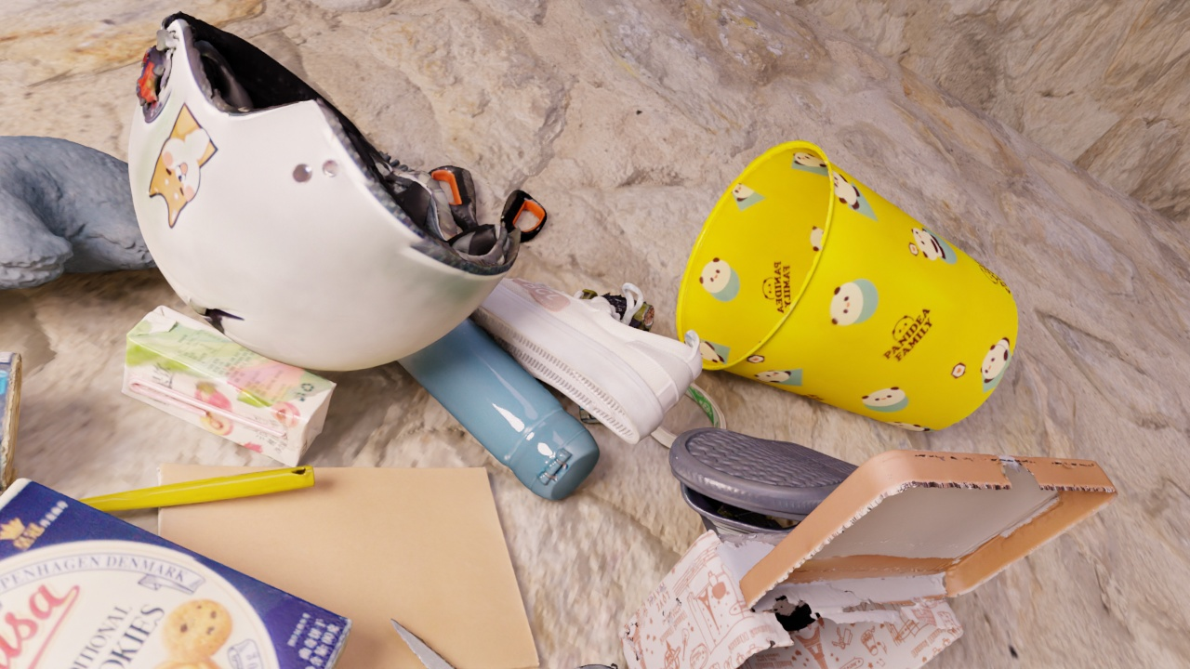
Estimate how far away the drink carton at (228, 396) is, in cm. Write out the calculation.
Endpoints: (125, 339), (323, 427)
Physical span ≈ 13.8 cm
Apparent span = √((323 - 125)² + (427 - 339)²) = 217 px
Focal length ≈ 850 px
Depth = focal length · physical span / apparent span = 850 · 13.8 / 217 = 54.1 cm
